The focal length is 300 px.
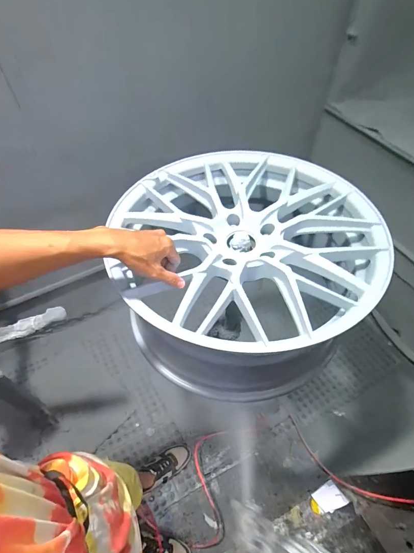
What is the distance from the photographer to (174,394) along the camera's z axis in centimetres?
138.7

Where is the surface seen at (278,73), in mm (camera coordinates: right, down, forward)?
(256, -720, 1232)

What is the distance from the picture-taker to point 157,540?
0.968 m

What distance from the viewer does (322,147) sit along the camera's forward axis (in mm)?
1412

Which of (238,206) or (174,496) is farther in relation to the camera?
(174,496)

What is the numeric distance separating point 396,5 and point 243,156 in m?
0.854

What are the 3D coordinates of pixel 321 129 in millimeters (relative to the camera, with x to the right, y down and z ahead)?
(484, -603, 1410)

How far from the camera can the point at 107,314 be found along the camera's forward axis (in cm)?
166.1

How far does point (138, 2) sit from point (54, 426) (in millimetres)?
1448

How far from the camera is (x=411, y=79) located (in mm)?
1249

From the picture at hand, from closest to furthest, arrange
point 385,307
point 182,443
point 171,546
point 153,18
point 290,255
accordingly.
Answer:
1. point 290,255
2. point 153,18
3. point 171,546
4. point 182,443
5. point 385,307

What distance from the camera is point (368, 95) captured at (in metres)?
1.328

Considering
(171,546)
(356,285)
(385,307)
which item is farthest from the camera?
(385,307)

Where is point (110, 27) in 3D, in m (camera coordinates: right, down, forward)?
(-0.201, -0.497, 0.691)

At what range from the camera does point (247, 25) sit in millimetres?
1019

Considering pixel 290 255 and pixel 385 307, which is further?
pixel 385 307

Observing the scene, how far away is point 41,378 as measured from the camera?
1.424 m

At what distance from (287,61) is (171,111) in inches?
17.80

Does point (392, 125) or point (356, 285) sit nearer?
point (356, 285)

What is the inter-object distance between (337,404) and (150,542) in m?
0.974

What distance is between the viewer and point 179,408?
1.345 m

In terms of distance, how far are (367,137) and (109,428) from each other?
1667mm

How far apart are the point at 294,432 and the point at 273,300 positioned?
0.927 meters
